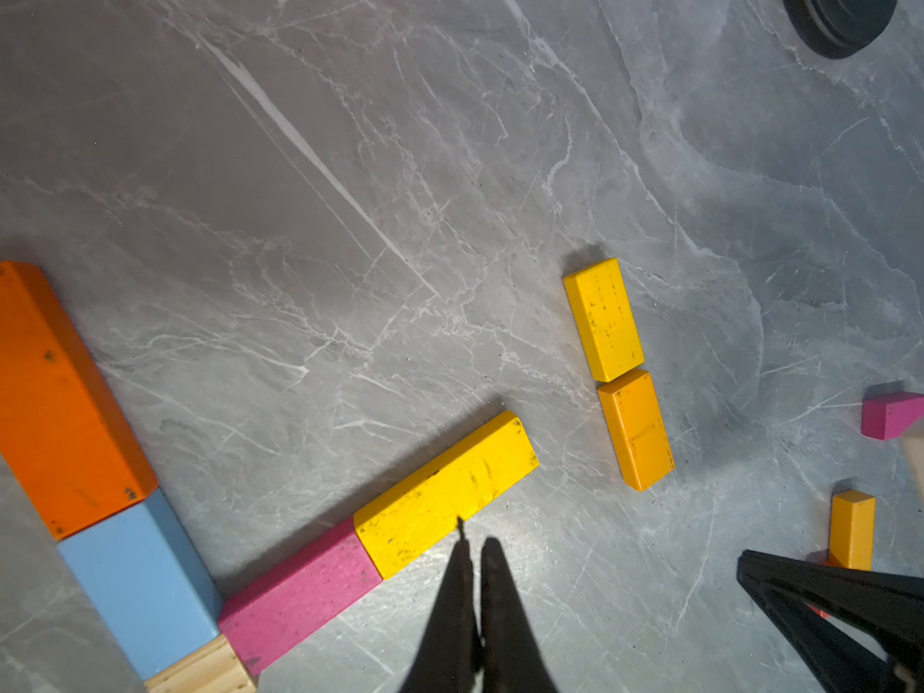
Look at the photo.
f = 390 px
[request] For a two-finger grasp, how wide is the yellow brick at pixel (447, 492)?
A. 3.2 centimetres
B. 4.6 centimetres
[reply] A. 3.2 centimetres
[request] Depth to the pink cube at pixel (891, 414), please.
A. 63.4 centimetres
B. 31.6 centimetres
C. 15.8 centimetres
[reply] B. 31.6 centimetres
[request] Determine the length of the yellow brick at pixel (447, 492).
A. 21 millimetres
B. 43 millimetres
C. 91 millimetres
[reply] C. 91 millimetres
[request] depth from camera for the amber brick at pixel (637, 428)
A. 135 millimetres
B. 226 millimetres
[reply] B. 226 millimetres
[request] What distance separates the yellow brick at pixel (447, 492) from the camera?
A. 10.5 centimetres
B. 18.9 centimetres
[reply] B. 18.9 centimetres
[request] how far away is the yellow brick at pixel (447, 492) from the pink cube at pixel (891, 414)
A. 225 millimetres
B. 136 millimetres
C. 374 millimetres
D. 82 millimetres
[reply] C. 374 millimetres
